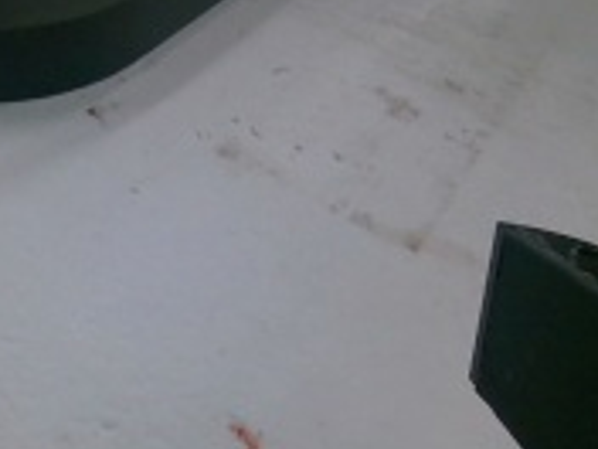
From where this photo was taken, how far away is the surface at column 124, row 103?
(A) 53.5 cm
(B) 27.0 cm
(B) 27.0 cm
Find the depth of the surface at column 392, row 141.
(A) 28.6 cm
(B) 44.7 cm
(A) 28.6 cm
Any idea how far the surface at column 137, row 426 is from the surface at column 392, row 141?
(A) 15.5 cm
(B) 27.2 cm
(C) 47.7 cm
(A) 15.5 cm
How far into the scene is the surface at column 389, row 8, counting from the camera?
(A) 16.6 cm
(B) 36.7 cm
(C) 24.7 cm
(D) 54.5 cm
(B) 36.7 cm
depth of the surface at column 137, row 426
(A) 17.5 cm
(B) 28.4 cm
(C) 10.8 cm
(A) 17.5 cm
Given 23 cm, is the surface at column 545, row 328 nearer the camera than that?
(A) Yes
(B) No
(A) Yes
